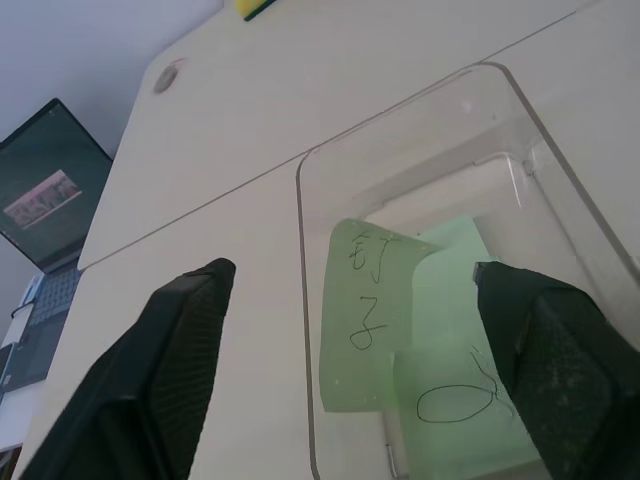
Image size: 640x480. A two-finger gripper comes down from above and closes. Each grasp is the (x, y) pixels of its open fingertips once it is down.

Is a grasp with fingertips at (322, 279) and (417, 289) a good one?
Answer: Yes

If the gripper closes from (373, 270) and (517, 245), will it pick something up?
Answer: No

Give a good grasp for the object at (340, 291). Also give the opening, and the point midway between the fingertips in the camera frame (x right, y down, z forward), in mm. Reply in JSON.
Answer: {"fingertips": [[301, 308], [425, 284]], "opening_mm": 65, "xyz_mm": [18, 25, 188]}

